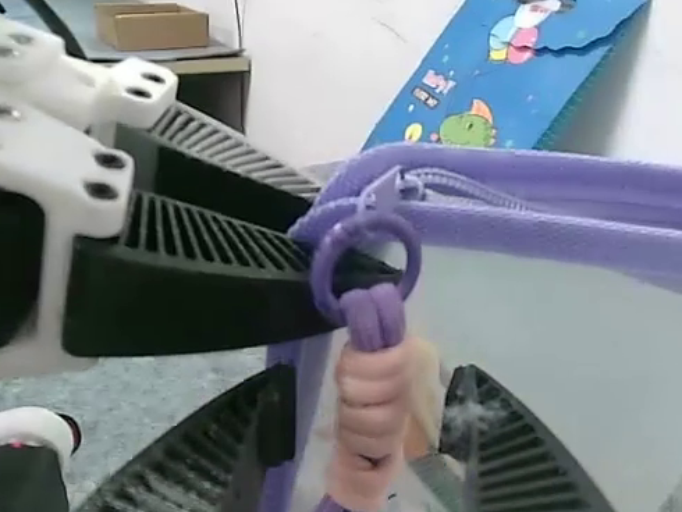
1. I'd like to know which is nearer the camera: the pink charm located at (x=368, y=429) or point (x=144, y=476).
point (x=144, y=476)
